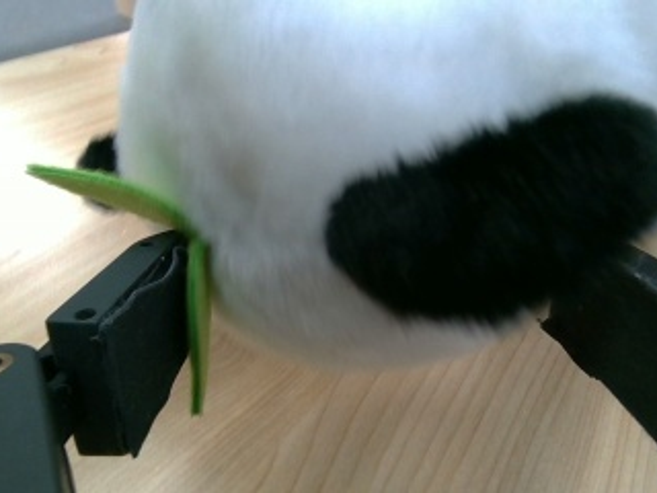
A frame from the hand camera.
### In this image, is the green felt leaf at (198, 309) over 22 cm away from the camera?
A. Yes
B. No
B.

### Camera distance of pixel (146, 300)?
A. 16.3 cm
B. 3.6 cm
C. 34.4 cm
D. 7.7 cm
D.

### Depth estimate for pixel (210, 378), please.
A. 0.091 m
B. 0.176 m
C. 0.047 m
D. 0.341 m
B.

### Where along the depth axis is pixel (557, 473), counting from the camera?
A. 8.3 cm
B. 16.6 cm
B.

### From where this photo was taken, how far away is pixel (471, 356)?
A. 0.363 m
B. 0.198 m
B.

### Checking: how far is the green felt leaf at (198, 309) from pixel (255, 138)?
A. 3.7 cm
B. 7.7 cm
A.

